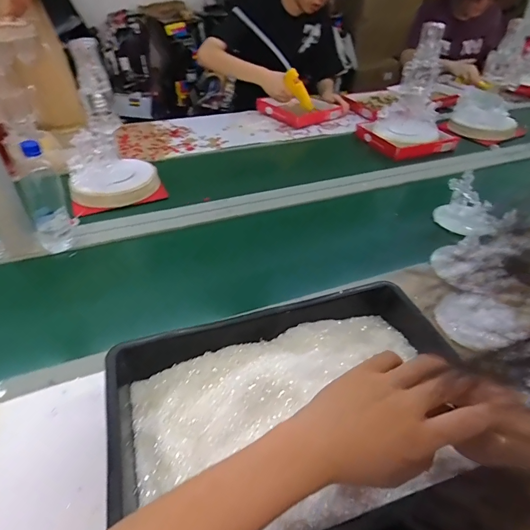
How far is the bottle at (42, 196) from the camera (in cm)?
71.5
